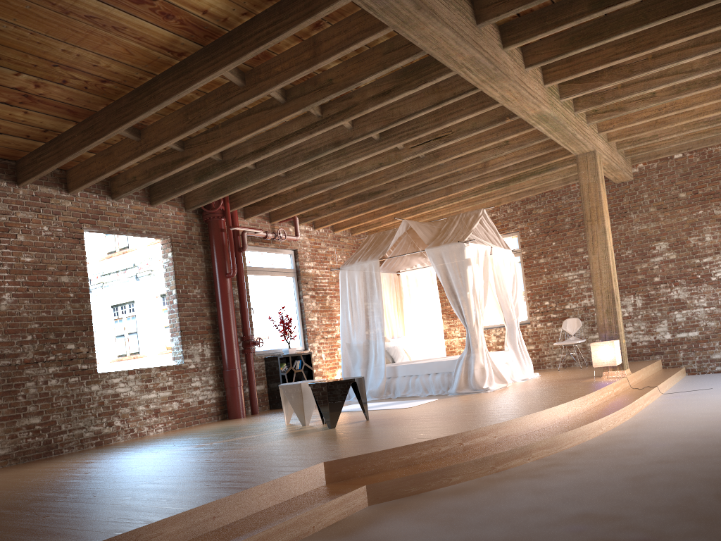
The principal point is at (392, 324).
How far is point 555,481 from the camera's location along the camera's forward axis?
14.3 ft

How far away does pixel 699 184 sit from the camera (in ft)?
33.6

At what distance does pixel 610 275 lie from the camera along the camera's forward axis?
8.49m

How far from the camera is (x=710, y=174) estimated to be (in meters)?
10.1

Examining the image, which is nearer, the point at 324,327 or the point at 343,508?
the point at 343,508

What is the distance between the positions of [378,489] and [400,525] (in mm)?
626

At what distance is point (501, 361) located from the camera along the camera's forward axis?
959 centimetres

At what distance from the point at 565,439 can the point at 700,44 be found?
172 inches

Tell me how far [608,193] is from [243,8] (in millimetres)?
7902

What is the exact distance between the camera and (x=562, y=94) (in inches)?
285

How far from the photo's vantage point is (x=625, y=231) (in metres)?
10.9

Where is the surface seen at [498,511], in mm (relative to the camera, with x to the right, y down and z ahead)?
(659, 1145, 3808)

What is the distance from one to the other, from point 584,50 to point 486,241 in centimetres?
381

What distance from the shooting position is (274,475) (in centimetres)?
423

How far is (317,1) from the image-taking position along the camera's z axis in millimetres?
4689

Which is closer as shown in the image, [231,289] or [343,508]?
[343,508]

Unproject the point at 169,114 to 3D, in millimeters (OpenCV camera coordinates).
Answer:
(-2339, -2199, 6514)

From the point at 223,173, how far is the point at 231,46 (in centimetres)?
273

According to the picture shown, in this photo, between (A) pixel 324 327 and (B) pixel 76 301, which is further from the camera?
(A) pixel 324 327

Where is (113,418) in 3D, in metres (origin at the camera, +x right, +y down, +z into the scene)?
(-3.44, 1.17, 7.70)

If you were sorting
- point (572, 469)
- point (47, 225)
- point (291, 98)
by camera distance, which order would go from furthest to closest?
point (47, 225)
point (291, 98)
point (572, 469)

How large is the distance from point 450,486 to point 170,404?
514 centimetres

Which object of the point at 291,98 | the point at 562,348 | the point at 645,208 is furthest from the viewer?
the point at 562,348
